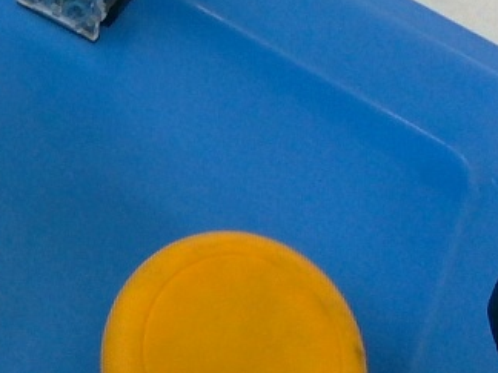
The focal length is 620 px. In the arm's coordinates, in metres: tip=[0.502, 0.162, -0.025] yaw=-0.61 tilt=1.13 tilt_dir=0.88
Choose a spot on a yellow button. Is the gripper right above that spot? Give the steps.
Yellow button: pixel (232, 353)
Where the gripper would land: (236, 291)
Offset right in the picture ≈ -0.004 m
Offset up in the picture ≈ -0.014 m
Picture right, in the arm's axes = (cos(yaw), sin(yaw)) = (cos(-0.61), sin(-0.61)) = (0.820, -0.573)
Picture up, in the arm's axes = (-sin(yaw), cos(yaw)) = (0.573, 0.820)
Move = offset right × picture right + offset up × picture up = -0.004 × (0.820, -0.573) + (-0.014) × (0.573, 0.820) = (-0.011, -0.009) m
Target = tip + move = (0.502, 0.162) + (-0.011, -0.009) = (0.491, 0.153) m
Length of the move = √((-0.011)² + (-0.009)²) = 0.014 m
Lined up (within 0.02 m)? 0.014 < 0.02, so yes
